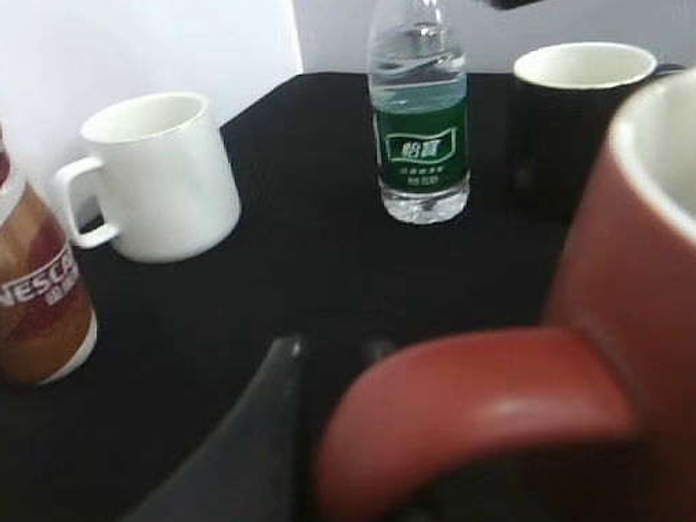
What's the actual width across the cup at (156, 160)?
~4.3 in.
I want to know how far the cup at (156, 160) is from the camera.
~16.4 in.
